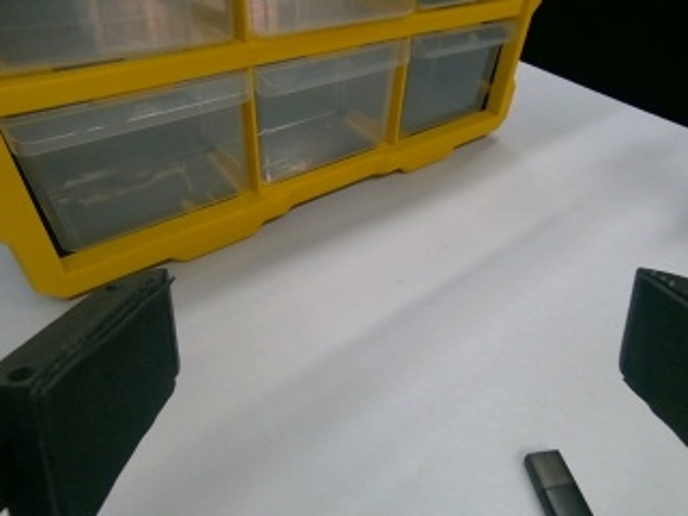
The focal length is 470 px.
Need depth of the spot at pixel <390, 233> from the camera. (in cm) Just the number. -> 32.5
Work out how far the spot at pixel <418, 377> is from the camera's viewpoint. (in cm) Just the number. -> 24.0
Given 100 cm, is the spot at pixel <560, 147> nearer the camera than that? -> yes
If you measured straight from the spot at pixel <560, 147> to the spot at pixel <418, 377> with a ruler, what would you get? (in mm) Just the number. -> 306
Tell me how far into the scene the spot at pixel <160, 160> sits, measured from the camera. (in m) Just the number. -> 0.254
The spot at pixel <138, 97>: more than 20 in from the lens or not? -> no
